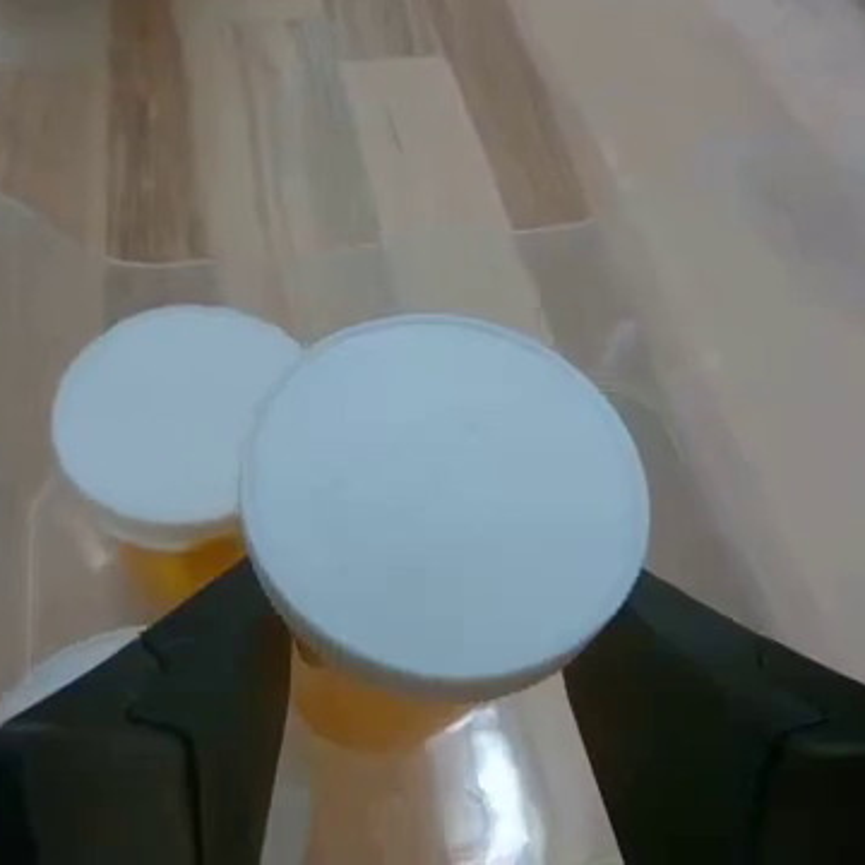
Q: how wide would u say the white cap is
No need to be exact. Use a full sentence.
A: Side to side, the width of the white cap is about 2 inches.
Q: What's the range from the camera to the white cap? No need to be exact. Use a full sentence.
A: In camera coordinates, the white cap has a depth of 3 inches.
